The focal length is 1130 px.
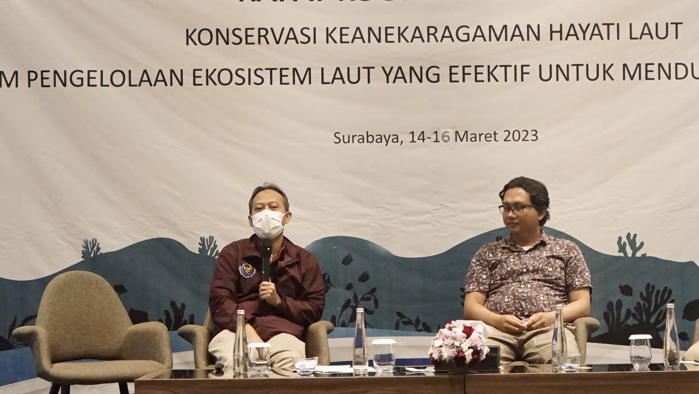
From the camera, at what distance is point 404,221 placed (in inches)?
200

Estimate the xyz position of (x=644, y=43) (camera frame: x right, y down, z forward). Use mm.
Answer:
(1329, -691, 5028)

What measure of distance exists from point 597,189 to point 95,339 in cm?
228

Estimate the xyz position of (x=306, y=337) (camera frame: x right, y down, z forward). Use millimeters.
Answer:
(-168, 558, 4567)

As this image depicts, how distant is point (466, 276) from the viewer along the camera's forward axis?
4.76m

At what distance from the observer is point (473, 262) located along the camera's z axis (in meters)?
4.58

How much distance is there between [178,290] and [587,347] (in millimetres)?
1854

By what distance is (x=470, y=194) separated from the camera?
16.6ft

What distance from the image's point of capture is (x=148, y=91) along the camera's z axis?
5.15 metres

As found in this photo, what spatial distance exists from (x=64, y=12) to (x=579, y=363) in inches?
112

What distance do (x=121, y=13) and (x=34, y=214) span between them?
3.21 feet

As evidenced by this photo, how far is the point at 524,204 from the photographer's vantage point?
446 centimetres

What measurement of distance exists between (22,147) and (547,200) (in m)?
2.36

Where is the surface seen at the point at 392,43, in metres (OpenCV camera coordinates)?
(0.19, -0.70, 5.11)

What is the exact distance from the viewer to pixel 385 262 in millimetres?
5087

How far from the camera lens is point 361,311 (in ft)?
12.7

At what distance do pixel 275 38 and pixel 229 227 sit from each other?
87 centimetres

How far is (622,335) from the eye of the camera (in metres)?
5.04
